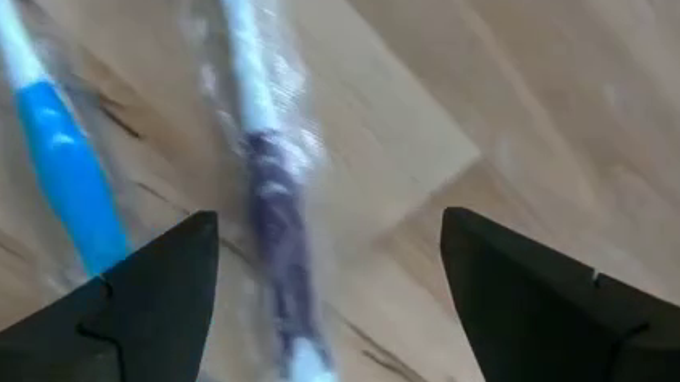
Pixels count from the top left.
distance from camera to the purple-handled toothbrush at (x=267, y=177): 10.9 centimetres.
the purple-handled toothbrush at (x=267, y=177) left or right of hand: Left.
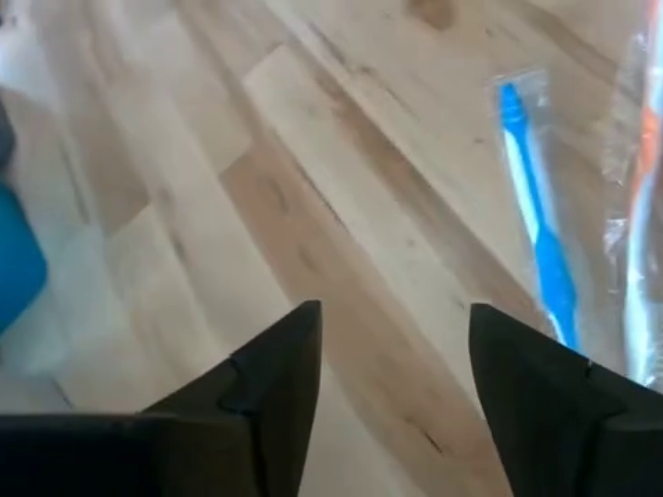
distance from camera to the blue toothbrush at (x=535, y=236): 19.0 centimetres.
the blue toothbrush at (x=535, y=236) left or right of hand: Right.
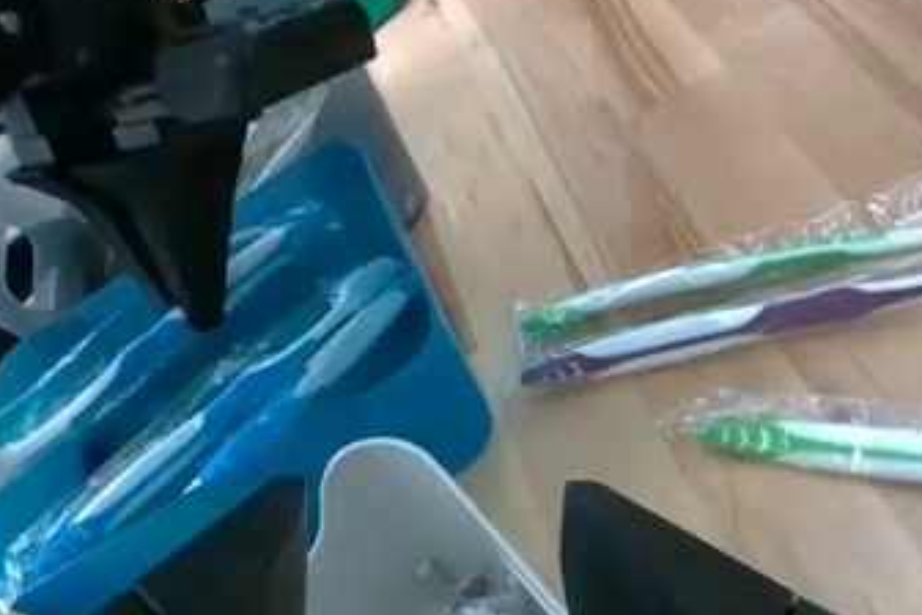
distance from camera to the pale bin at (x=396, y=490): 24.5 centimetres.
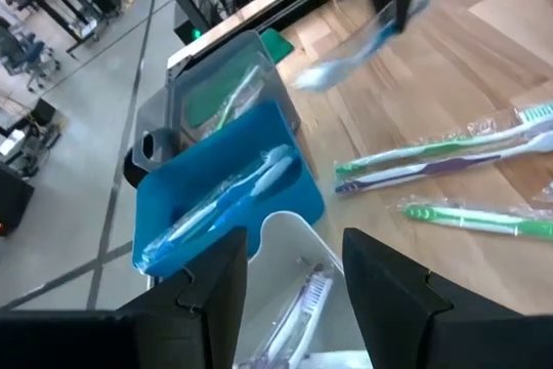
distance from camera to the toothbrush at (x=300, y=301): 25.3 centimetres.
